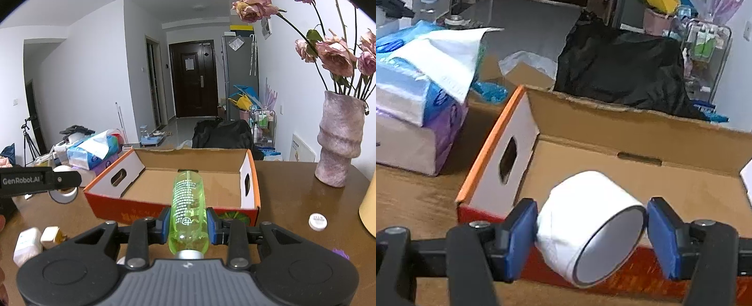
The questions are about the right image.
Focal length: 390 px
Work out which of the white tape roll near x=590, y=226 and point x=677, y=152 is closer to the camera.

white tape roll near x=590, y=226

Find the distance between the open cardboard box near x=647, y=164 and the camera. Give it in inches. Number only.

19.0

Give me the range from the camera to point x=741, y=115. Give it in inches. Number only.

63.4

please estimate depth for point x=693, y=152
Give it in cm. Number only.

47.8

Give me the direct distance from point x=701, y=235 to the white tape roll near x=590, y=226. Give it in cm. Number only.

4.2

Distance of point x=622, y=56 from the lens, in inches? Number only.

57.0

